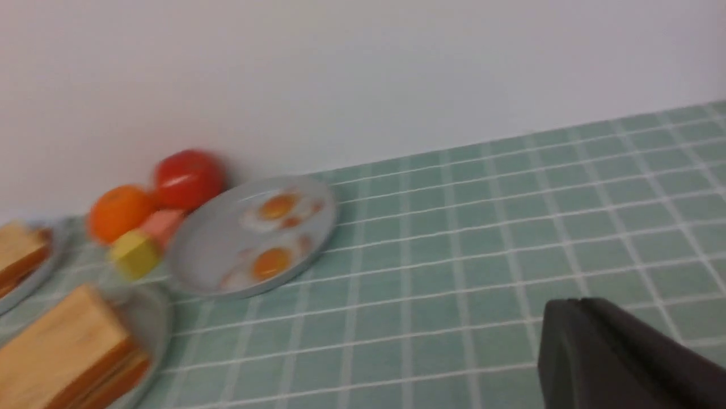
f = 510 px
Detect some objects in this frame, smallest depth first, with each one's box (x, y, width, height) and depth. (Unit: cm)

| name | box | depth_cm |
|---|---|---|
| gray plate | [104, 284, 69, 125] | 49.4 |
| fried egg | [220, 235, 92, 56] | 51.8 |
| yellow block | [108, 230, 53, 51] | 53.8 |
| pink block | [139, 210, 45, 41] | 56.3 |
| gray plate | [166, 176, 172, 121] | 57.1 |
| orange fruit | [87, 185, 70, 60] | 57.2 |
| fried egg | [240, 189, 84, 43] | 58.4 |
| gray plate | [0, 219, 70, 96] | 64.3 |

